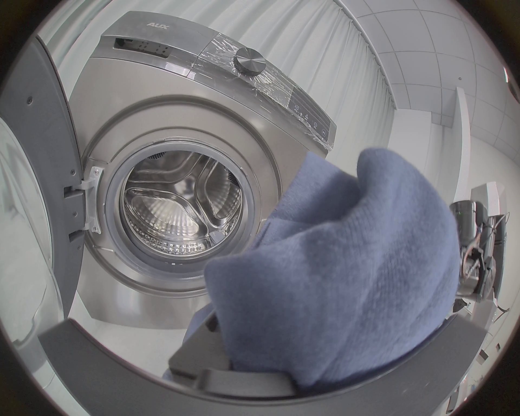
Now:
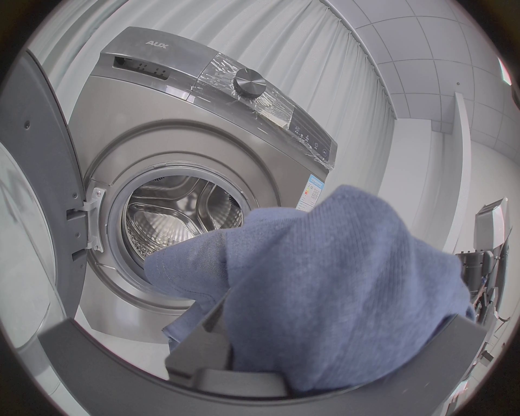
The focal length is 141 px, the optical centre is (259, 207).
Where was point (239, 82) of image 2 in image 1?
[239, 60]
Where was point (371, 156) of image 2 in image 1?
[370, 145]
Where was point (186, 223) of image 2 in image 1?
[185, 206]
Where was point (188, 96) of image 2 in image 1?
[189, 72]
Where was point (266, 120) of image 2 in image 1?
[265, 97]
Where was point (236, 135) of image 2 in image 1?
[236, 111]
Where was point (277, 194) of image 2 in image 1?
[276, 172]
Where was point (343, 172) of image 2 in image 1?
[342, 159]
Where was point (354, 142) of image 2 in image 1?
[352, 129]
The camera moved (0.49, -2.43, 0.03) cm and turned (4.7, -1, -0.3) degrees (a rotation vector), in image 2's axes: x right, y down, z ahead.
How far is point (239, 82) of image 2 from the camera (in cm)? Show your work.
Match in image 1: (239, 60)
Lens distortion: too large to triangulate
Estimated depth ~ 18.3 cm
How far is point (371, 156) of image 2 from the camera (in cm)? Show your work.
Match in image 1: (370, 145)
Lens distortion: too large to triangulate
Estimated depth ~ 141.4 cm
